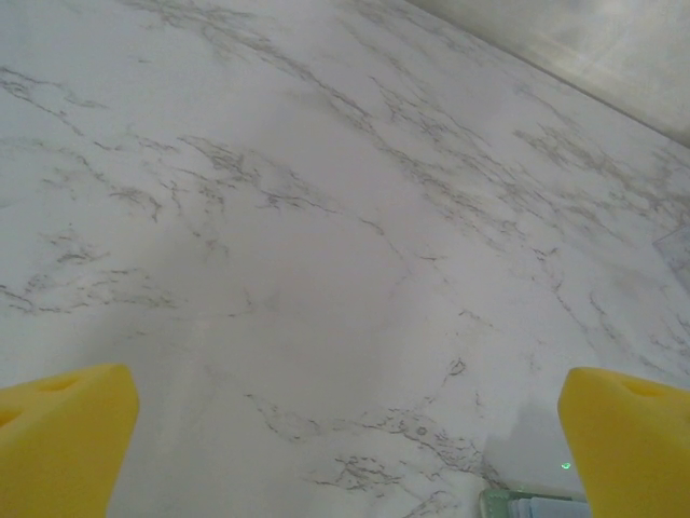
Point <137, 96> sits 246 mm from the camera.
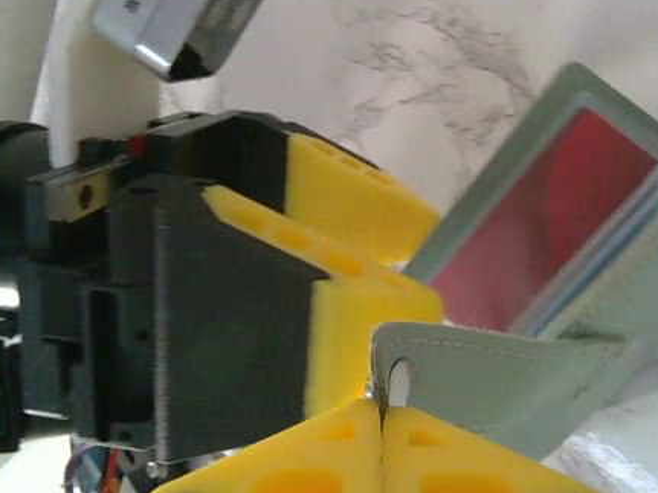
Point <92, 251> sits 151 mm from the camera.
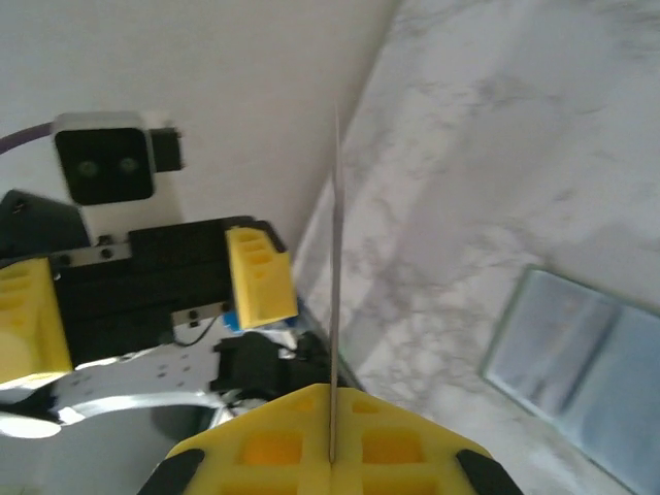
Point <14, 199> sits 266 mm from the camera.
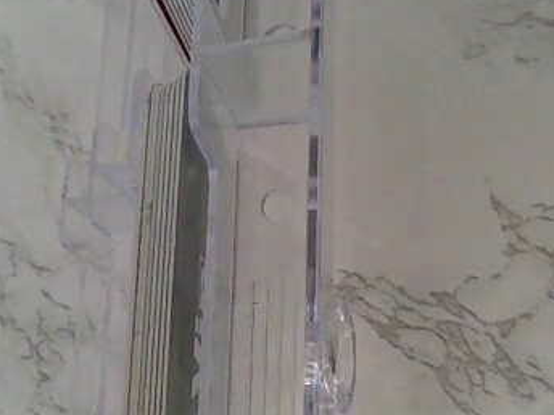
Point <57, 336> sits 228 mm from the camera.
